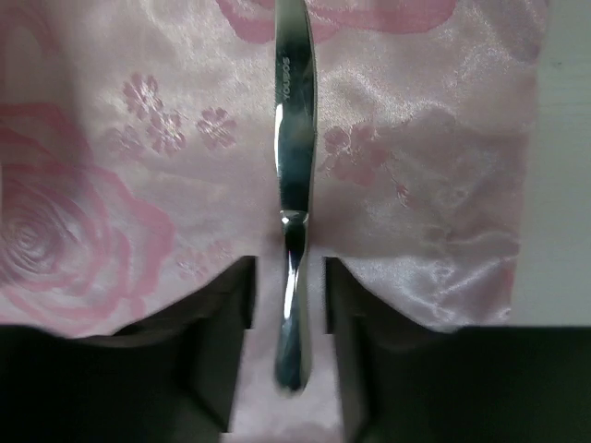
Operator: Now find how far pixel (297, 209) is from the silver knife @ (294, 138). Measure in cm.
Robot: 3.0 centimeters
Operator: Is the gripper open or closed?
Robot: The gripper is open, with a gap between its two fingers.
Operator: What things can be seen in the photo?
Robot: A silver knife, a pink floral cloth, a white surface at the right and two dark gripper fingers.
Operator: Which has the lower depth value, pixel (52, 180) or pixel (475, 77)?
Robot: pixel (475, 77)
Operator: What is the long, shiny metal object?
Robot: A table knife
